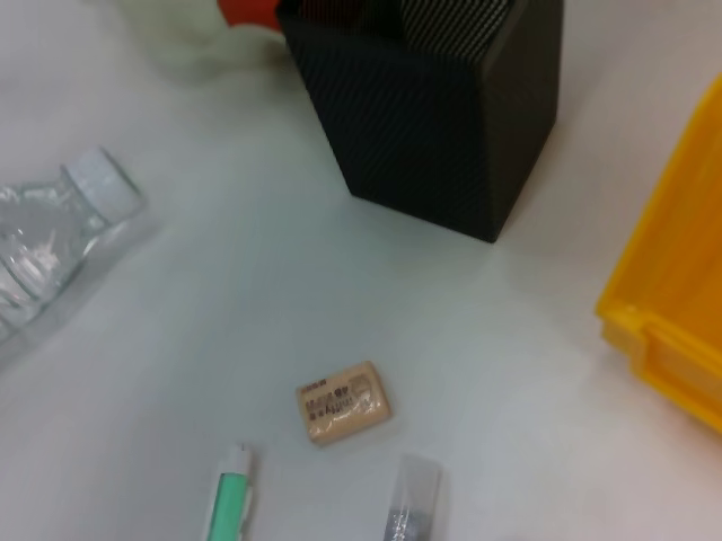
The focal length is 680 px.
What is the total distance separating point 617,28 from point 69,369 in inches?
11.52

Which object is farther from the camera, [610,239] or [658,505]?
[610,239]

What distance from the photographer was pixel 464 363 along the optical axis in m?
0.266

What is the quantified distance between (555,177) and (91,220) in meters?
0.218

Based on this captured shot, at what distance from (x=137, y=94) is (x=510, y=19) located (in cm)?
23.7

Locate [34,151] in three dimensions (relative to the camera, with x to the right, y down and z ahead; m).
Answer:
(-0.176, -0.064, 0.364)

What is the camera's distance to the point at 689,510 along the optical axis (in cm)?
22.8

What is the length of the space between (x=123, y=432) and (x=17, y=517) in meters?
0.052

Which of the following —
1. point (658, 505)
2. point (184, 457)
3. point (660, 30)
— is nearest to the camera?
point (658, 505)

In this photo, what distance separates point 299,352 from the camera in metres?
0.282

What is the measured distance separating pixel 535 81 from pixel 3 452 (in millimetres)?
259

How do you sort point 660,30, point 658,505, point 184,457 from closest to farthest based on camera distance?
point 658,505
point 184,457
point 660,30

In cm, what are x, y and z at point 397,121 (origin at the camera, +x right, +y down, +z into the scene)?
(1.0, -5.2, 23.7)

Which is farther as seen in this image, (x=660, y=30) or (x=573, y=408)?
(x=660, y=30)

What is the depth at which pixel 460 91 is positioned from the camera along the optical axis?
0.677 ft

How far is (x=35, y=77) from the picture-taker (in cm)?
39.1

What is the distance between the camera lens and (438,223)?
0.960 ft

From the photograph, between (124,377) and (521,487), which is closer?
(521,487)

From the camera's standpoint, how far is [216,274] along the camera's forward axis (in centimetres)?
30.7

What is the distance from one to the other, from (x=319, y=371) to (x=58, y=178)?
18.0 cm

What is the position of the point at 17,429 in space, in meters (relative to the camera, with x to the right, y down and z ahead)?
(-0.148, 0.067, 0.291)

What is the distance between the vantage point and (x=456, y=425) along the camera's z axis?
0.256 m

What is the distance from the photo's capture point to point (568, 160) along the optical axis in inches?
11.67
